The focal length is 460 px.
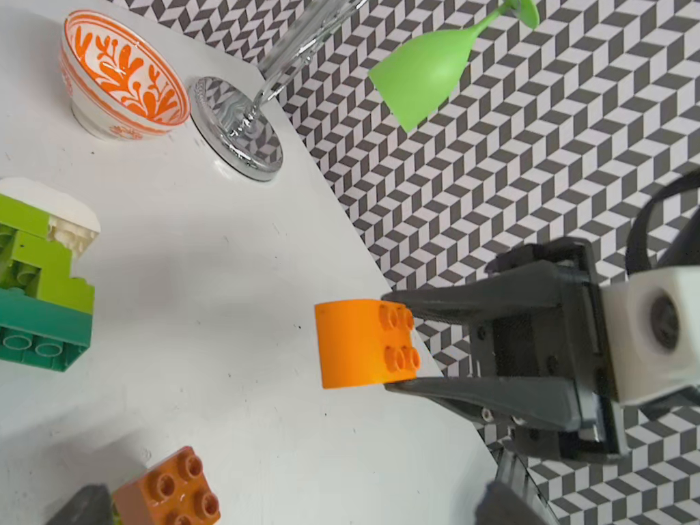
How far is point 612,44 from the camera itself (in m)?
0.647

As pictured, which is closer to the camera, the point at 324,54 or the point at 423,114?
the point at 423,114

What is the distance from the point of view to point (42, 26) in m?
0.382

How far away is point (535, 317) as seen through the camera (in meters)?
0.246

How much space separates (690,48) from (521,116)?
18.8 cm

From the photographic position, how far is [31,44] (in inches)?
14.09

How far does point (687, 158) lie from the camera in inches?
25.07

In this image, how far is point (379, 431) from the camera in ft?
1.602

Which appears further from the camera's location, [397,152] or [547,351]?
[397,152]

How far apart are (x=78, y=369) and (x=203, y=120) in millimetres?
346

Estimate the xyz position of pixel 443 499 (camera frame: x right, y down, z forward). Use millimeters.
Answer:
(91, 232, 520)

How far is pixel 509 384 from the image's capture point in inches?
8.84

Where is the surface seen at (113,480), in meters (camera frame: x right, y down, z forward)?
(-0.132, 0.114, 0.241)

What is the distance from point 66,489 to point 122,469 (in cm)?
3.4

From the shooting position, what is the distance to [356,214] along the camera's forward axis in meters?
0.807

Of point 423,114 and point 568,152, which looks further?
point 568,152

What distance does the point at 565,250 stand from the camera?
0.253m

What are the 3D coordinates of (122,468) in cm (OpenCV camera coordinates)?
(-13.1, 11.1, 24.9)

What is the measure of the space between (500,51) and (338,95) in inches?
9.87

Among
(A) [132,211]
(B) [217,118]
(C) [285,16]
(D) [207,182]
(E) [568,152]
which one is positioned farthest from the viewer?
(C) [285,16]

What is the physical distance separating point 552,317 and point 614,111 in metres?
0.527

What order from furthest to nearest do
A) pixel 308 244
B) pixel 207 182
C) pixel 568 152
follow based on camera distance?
pixel 568 152 → pixel 308 244 → pixel 207 182

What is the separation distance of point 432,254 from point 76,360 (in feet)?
1.944
